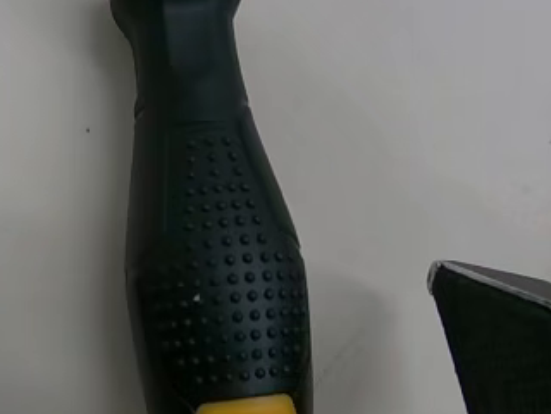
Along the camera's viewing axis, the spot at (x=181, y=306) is 0.093 meters out.
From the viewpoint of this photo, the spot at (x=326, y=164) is 0.119 meters away.
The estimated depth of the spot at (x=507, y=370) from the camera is 0.083 meters.
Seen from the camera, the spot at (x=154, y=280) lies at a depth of 0.095 meters.
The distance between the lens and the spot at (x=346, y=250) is 0.115 meters.
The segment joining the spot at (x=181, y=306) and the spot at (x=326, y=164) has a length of 0.040 meters.
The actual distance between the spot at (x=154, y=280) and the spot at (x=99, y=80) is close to 0.039 meters.
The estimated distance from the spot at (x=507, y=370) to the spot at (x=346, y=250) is 0.038 meters.
